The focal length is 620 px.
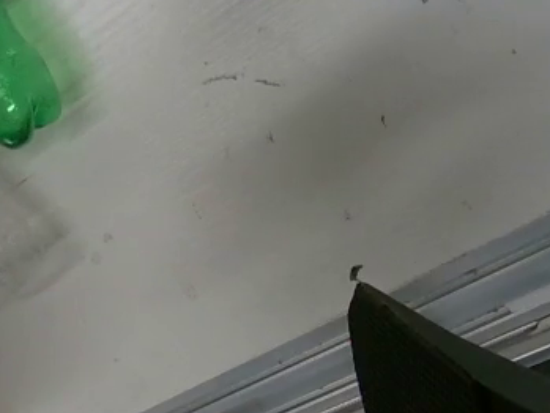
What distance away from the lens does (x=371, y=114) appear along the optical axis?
289mm

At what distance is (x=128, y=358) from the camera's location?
0.351 metres

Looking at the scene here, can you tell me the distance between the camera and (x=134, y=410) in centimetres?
37.0

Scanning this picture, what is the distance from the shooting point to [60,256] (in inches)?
12.53

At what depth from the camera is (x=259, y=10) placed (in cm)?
26.6

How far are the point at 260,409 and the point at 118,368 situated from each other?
0.089 meters

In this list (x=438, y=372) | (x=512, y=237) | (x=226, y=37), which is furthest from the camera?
(x=512, y=237)

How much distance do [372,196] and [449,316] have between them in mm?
85

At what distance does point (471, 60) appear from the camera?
27.9cm

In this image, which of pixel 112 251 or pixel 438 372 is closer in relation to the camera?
pixel 438 372

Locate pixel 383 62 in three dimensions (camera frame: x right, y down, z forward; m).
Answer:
(0.046, -0.062, 0.278)

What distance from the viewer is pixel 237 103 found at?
284mm

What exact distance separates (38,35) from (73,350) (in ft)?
0.595

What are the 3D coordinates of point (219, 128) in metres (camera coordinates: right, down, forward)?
(-0.026, -0.036, 0.289)

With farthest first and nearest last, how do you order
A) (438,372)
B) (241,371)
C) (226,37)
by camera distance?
(241,371), (226,37), (438,372)

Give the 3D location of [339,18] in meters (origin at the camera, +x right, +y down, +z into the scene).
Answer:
(0.027, -0.080, 0.269)

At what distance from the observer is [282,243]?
31.8cm

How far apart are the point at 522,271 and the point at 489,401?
26.5cm

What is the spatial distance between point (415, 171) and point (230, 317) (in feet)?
0.407

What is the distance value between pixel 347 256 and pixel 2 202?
0.589ft

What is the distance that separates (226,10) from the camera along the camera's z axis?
0.265 metres

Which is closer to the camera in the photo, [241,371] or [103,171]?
[103,171]

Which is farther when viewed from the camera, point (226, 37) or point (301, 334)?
point (301, 334)
